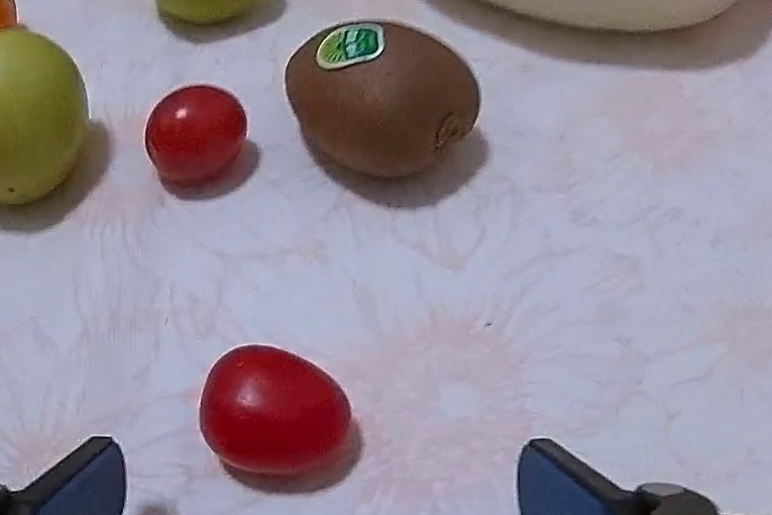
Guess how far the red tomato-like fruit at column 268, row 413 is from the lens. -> about 166 mm
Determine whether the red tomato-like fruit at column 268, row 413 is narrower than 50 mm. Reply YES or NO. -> YES
